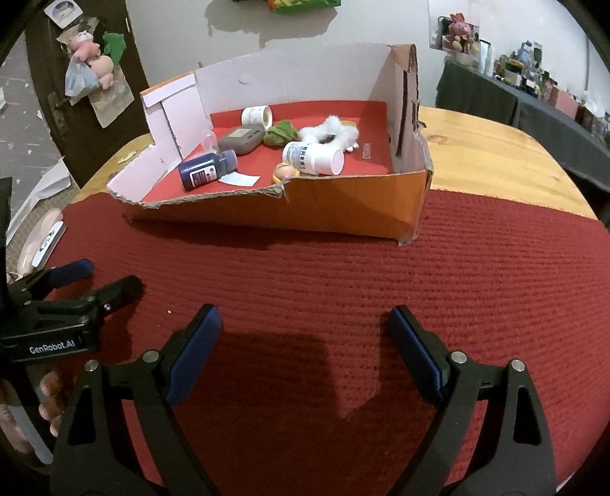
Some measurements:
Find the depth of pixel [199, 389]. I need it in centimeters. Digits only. 10
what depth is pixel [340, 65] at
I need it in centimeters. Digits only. 22
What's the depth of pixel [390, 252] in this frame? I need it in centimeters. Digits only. 14
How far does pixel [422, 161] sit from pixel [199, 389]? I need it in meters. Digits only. 0.18
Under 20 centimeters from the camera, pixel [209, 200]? Yes
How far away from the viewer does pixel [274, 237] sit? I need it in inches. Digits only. 6
